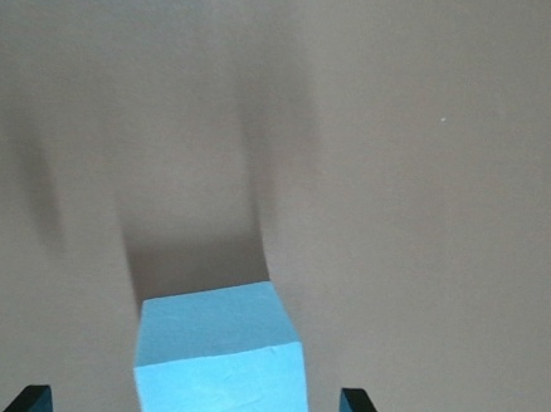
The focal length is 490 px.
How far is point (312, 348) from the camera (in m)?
0.240
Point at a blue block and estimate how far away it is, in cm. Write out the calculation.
Location: (220, 382)
Endpoints: (141, 405), (304, 376)
Size in pixels = √((304 − 141)² + (405 − 376)²) = 166 px
Real size ≈ 5.9 cm
Distance = focal length × real size / size in pixels = 490 × 5.9 / 166 = 17.4 cm
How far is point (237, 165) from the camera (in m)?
0.212
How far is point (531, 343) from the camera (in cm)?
25.2
